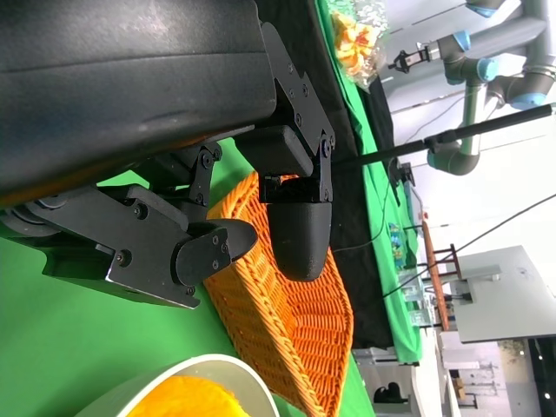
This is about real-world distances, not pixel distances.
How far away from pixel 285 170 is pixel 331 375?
389mm

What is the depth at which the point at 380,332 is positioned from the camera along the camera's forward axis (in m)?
1.025

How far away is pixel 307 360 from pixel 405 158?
1499 millimetres

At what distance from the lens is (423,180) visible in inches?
71.49

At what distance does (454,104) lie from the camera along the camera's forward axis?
5.247 feet

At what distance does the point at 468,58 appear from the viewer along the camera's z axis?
1159mm

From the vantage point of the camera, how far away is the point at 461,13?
1361 mm

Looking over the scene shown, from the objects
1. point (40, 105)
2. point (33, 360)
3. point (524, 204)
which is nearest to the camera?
point (40, 105)

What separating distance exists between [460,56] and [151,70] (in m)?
1.357

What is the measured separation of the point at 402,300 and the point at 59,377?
916 millimetres

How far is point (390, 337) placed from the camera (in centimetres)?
102.2

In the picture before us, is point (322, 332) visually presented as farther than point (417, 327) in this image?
No

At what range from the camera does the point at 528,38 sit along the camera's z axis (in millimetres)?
1248

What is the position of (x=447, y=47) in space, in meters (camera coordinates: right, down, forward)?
(0.560, -0.553, 1.147)

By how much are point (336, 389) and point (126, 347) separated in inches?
10.56

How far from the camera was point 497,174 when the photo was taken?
5.630 feet

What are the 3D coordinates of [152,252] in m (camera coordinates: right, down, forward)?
(-0.035, 0.012, 0.090)

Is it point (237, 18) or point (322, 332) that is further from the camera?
point (322, 332)

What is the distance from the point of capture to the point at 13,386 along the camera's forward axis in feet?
0.651

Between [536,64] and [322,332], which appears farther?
[536,64]

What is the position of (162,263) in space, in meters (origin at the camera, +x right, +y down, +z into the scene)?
(-0.034, 0.015, 0.093)

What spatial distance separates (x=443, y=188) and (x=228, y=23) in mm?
1933

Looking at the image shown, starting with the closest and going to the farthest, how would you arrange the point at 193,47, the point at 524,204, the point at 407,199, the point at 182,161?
1. the point at 193,47
2. the point at 182,161
3. the point at 407,199
4. the point at 524,204
